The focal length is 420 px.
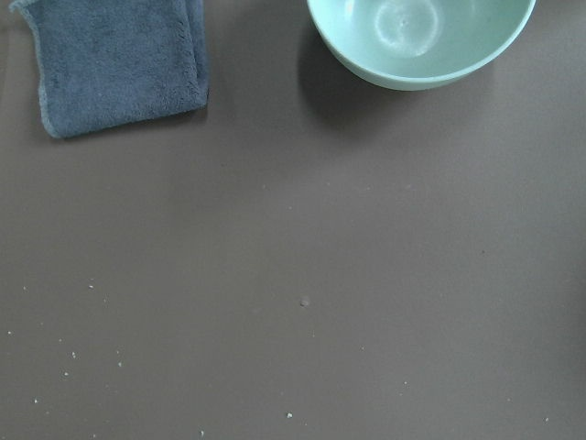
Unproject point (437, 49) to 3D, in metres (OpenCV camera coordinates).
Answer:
(0.099, -0.117, 0.292)

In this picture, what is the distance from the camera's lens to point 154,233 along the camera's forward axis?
1.015ft

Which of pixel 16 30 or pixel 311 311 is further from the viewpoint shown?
pixel 16 30

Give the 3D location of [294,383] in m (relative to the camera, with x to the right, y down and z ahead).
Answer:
(0.000, 0.113, 0.291)

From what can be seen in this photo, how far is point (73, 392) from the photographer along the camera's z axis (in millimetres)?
306

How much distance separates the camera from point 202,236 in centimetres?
30.5

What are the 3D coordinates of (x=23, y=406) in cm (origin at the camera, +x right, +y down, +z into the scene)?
(-19.9, 13.8, 30.9)

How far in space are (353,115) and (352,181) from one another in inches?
1.84

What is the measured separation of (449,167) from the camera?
0.29m

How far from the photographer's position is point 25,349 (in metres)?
0.31

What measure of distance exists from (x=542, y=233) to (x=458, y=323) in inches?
3.24

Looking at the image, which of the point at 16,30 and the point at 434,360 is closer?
the point at 434,360

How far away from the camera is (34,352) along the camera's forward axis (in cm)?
31.2

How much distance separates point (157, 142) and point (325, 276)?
0.16 m

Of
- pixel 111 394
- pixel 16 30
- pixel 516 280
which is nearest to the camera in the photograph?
pixel 516 280

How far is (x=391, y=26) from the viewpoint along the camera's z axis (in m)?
0.30

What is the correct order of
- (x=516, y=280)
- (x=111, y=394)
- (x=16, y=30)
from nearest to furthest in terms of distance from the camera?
(x=516, y=280)
(x=111, y=394)
(x=16, y=30)

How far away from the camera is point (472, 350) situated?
0.28 m

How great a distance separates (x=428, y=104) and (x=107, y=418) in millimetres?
318

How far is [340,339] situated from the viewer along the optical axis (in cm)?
29.0

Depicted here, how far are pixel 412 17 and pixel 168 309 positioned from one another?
26.9cm

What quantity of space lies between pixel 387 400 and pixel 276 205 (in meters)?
0.15

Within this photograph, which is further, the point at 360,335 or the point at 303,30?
the point at 303,30
